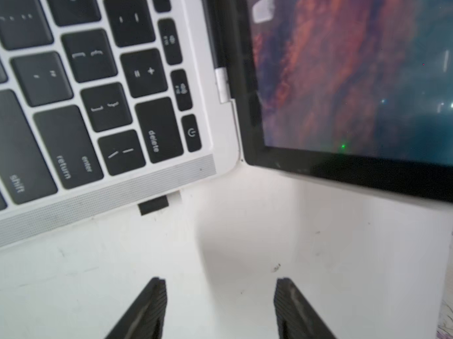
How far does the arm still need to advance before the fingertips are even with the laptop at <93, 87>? 3.3 centimeters forward.
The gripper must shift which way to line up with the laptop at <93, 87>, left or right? From what I can see, left.
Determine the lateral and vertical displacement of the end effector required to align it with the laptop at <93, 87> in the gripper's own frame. Go 5.2 centimeters left and 7.3 centimeters up.
